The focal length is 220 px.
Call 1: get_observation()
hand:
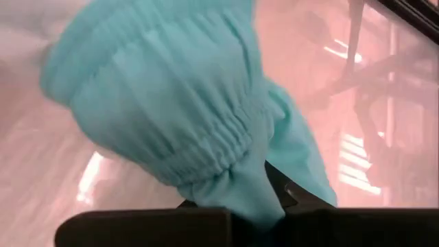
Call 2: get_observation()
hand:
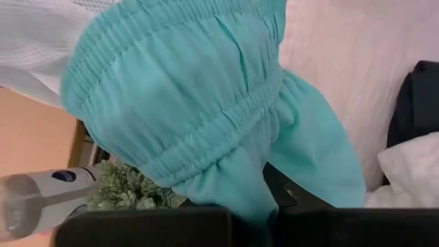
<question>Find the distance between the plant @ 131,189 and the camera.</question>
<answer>about 26.8 centimeters</answer>
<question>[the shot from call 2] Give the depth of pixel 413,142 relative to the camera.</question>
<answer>about 24.9 centimeters</answer>
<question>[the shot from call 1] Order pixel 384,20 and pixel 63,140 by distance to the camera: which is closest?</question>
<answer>pixel 63,140</answer>
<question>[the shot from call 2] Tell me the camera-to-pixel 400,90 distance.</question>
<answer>about 29.2 centimeters</answer>
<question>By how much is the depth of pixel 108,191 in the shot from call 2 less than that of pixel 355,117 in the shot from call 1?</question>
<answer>8.1 centimeters</answer>
